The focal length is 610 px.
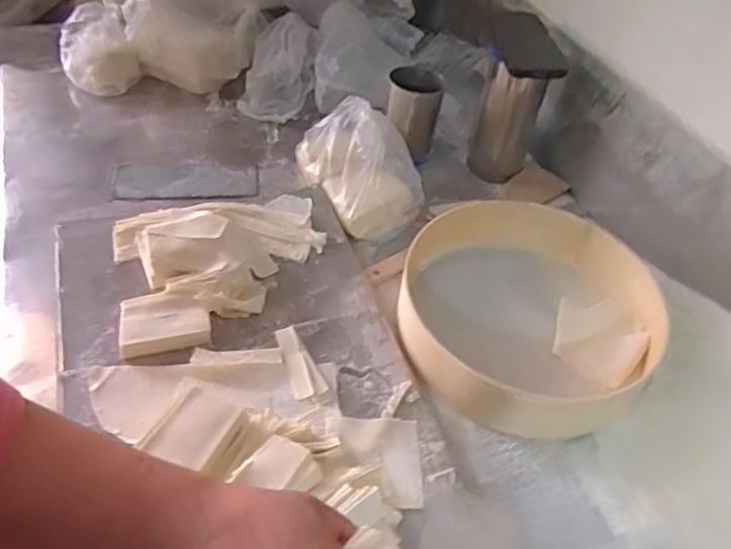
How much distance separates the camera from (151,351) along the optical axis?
645 mm

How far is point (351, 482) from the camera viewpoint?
1.795 feet

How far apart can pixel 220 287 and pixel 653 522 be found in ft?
1.668

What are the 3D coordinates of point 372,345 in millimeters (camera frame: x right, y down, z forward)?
(7, 80, 692)

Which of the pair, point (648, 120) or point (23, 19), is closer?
point (648, 120)

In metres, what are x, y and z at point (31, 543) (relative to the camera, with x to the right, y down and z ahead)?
(-0.182, 0.147, 0.333)

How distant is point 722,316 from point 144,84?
0.922m

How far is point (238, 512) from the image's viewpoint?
13.57 inches

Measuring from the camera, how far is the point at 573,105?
3.026ft

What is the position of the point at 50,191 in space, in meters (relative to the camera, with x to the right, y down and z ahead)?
(-0.434, -0.115, 0.844)

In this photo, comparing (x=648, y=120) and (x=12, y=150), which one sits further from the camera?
(x=12, y=150)

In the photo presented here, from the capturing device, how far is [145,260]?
71.0 centimetres

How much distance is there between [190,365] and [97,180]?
36.5cm

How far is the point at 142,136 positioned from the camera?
3.123ft

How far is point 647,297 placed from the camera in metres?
0.738

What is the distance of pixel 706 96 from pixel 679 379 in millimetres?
333

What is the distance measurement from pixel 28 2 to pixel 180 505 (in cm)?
91.9

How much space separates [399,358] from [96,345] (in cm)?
32.5

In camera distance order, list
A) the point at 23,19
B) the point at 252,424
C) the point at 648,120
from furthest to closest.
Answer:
1. the point at 23,19
2. the point at 648,120
3. the point at 252,424

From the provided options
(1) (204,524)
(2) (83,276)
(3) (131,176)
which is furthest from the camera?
(3) (131,176)

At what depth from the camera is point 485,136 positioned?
3.099 feet

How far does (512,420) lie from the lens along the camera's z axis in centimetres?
63.0

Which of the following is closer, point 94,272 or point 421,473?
point 421,473
